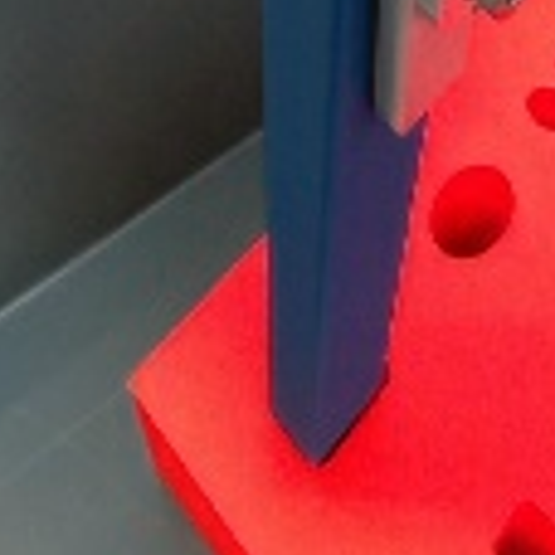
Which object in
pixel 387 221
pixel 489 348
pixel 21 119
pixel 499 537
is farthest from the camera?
pixel 21 119

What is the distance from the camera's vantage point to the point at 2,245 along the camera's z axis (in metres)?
0.312

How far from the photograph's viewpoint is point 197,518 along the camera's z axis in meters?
0.271

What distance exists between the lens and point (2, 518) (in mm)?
288

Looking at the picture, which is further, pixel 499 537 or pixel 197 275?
pixel 197 275

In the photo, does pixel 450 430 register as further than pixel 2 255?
No

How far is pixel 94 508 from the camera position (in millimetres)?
288

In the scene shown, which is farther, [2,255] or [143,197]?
[143,197]

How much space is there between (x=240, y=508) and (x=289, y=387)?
38 mm

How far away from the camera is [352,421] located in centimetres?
23.4

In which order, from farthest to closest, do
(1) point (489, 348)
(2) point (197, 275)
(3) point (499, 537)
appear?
(2) point (197, 275)
(1) point (489, 348)
(3) point (499, 537)

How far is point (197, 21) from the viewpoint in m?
0.320

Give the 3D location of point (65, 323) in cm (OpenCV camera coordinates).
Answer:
(-8.6, 1.4, 32.0)

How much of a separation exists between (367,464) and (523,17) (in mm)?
170

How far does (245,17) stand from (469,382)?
0.526 feet

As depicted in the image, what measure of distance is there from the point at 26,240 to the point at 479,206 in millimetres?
183

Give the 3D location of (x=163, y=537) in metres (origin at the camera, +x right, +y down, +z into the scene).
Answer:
(-0.040, 0.069, 0.282)

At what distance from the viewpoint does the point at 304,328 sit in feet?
0.622

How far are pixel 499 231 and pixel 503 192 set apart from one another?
1.5cm

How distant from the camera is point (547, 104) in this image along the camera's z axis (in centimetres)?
30.3

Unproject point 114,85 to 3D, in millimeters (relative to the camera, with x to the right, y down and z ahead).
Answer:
(-66, -59, 311)

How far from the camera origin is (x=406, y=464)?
0.778 feet

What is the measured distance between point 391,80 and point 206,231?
20.7 centimetres
